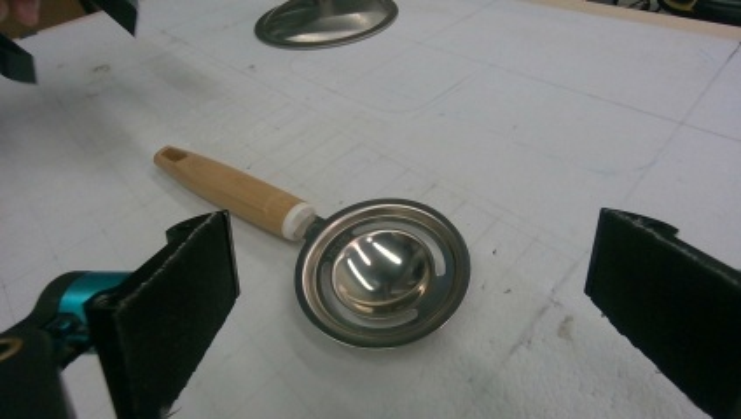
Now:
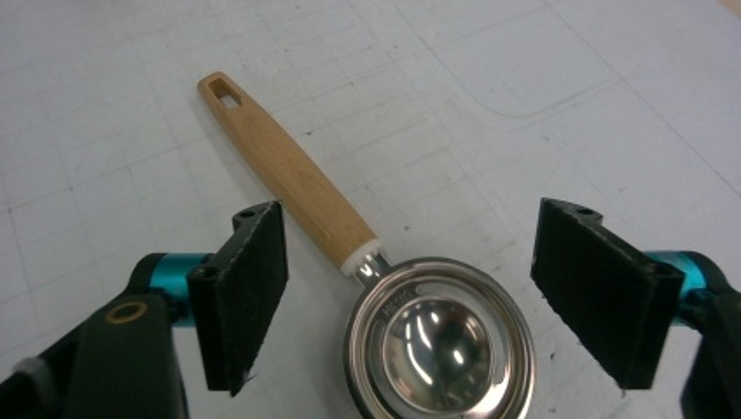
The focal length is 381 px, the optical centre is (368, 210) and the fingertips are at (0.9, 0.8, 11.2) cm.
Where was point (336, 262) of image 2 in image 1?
[279, 231]
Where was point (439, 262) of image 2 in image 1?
[367, 207]
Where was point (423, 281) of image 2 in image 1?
[358, 225]
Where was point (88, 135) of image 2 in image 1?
[69, 219]
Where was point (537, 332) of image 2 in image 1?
[475, 238]
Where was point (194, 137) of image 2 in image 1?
[156, 195]
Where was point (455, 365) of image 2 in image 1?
[394, 267]
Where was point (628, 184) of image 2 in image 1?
[519, 122]
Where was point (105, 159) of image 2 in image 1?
[84, 230]
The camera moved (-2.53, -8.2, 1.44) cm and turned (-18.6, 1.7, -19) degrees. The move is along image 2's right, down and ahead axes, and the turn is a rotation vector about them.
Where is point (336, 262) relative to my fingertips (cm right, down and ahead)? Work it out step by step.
Match in image 1: (279, 231)
Lens distortion: small
Corrected for the turn = (279, 231) rotated by (18.6, -1.7, 19) degrees = (282, 72)
Shift in y = 72 − 262 = -190 px
Pixels from centre = 72 − 210 = -138 px
Depth = (focal length × move down − pixels from centre × move ahead) / shift = (381 × (-8.2) − (-138) × 1.44) / (-190) = (-3124.2 − (-198.72)) / (-190) = -2925.48 / (-190) = 15.4 cm
Right of the camera = (x − centre x) × depth / focal length = (336 − 368) × 15.4 / 381 = -1.3 cm
Down from the camera = (y − centre y) × depth / focal length = (262 − 210) × 15.4 / 381 = 2.1 cm
From the fingertips = (right, down, depth) − fingertips = (-1.3, 2.1, 15.4) − (0.9, 0.8, 11.2) = (-2.2, 1.3, 4.2) cm
Between the fingers? no
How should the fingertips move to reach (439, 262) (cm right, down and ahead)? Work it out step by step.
Match in image 1: (367, 207)
Lens distortion: small
Corrected for the turn = (367, 207) rotated by (18.6, -1.7, 19) degrees = (378, 79)
Shift in y = 79 − 262 = -183 px
Pixels from centre = 79 − 210 = -131 px
Depth = (focal length × move down − pixels from centre × move ahead) / shift = (381 × (-8.2) − (-131) × 1.44) / (-183) = (-3124.2 − (-188.64)) / (-183) = -2935.56 / (-183) = 16.0 cm
Right of the camera = (x − centre x) × depth / focal length = (439 − 368) × 16.0 / 381 = 3.0 cm
Down from the camera = (y − centre y) × depth / focal length = (262 − 210) × 16.0 / 381 = 2.2 cm
From the fingertips = (right, down, depth) − fingertips = (3.0, 2.2, 16.0) − (0.9, 0.8, 11.2) = (2.1, 1.4, 4.8) cm
Between the fingers? no
